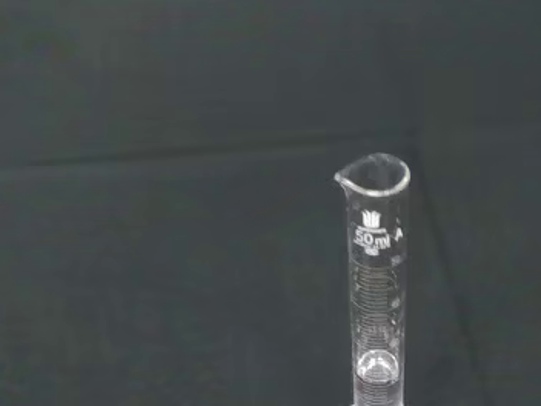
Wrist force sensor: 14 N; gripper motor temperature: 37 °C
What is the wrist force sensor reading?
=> 14 N
Distance from camera to the spot at (222, 242): does it exceed 140 cm? Return a boolean.
=> False
What depth would a depth sensor at the camera report for the spot at (506, 300)? Answer in centimetres. Tell me briefly.
=> The depth is 59.8 cm.
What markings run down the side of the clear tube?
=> White graduation lines
Does the graduated cylinder at (375, 326) lie beyond 90 cm of the camera? Return a boolean.
=> False
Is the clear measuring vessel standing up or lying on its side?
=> It is standing upright.
Estimate the camera's range to the spot at (163, 188). Answer in centimetres. Tell me briefly.
=> 71.1 cm or so.
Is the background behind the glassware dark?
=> Yes, it is dark.
